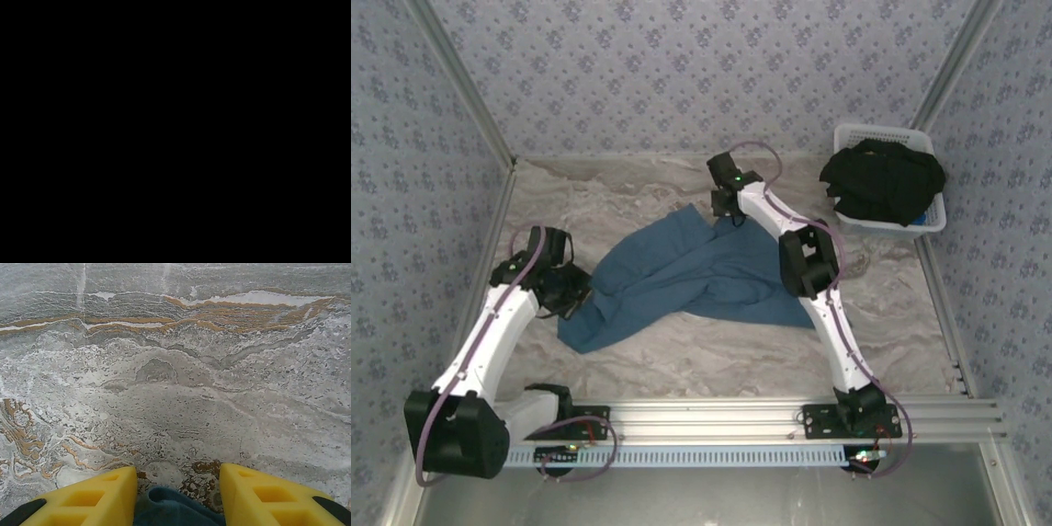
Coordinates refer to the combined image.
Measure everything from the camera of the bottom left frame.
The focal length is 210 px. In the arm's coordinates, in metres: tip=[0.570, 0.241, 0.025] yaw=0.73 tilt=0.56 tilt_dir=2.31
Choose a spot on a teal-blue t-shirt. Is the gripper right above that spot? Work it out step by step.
Teal-blue t-shirt: at (175, 508)
Where the gripper would land: (178, 475)
Gap right in the image ≈ -0.001 m
Gap up in the image ≈ -0.014 m
Image right, in the arm's axes = (cos(yaw), sin(yaw)) = (cos(0.73), sin(0.73)) = (0.745, 0.667)
Image up, in the arm's axes = (-sin(yaw), cos(yaw)) = (-0.667, 0.745)
Move = gap right · image right + gap up · image up = -0.001 · (0.745, 0.667) + (-0.014) · (-0.667, 0.745) = (0.009, -0.011) m
Target = tip + move = (0.570, 0.241) + (0.009, -0.011) = (0.579, 0.230) m
Length of the move = √(0.009² + (-0.011)²) = 0.014 m
Lined up (within 0.02 m)? 0.014 < 0.02, so yes
